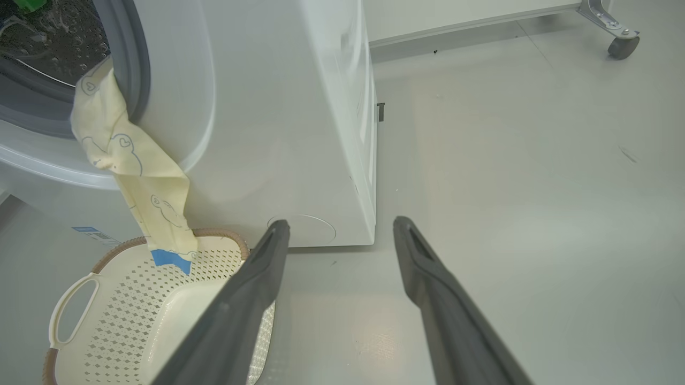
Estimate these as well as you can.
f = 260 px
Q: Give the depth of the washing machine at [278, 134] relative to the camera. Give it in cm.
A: Looks like 26.0cm.
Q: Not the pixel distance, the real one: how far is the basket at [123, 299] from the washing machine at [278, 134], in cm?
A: Best guess: 44.5cm.
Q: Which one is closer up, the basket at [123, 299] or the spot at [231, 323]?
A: The nearer one is the spot at [231, 323].
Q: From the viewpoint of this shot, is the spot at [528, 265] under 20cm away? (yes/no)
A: no
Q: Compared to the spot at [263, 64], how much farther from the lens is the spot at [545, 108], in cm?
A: 37.2cm.
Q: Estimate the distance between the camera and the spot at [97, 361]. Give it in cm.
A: Depth: 38.3cm.
